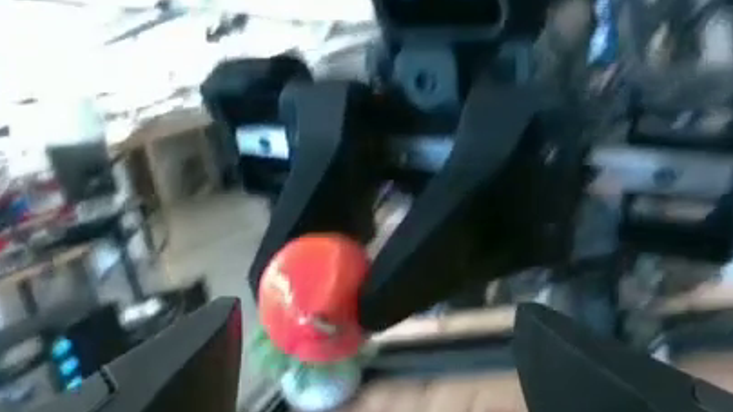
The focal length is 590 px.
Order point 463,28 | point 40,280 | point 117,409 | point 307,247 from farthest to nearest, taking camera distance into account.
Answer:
point 40,280 → point 463,28 → point 307,247 → point 117,409

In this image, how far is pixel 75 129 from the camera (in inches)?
192.89

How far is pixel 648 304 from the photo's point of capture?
0.665 m

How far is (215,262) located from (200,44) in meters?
1.866

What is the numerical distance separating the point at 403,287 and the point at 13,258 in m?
4.054

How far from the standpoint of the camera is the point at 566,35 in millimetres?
228

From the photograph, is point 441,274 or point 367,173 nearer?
point 441,274

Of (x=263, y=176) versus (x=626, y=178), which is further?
(x=263, y=176)

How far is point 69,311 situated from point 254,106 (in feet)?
13.280

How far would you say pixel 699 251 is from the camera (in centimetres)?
17.7

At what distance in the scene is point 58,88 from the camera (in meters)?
4.889

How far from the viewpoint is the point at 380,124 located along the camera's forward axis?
0.212 metres

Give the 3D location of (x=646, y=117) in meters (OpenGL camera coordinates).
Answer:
(0.081, 0.026, -0.176)

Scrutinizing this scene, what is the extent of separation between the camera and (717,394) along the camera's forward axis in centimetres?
7.1

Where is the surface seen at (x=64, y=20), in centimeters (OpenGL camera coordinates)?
(-237.9, 145.7, -453.2)

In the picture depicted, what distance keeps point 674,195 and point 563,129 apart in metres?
0.043

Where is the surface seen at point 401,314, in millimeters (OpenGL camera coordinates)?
(8, -27, -144)

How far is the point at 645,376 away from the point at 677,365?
1.993ft

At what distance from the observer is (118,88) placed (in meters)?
5.009

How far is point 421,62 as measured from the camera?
0.652 feet

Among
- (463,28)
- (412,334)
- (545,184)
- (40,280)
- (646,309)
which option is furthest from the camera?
(40,280)

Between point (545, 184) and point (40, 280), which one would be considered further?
point (40, 280)

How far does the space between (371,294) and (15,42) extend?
537.4 centimetres
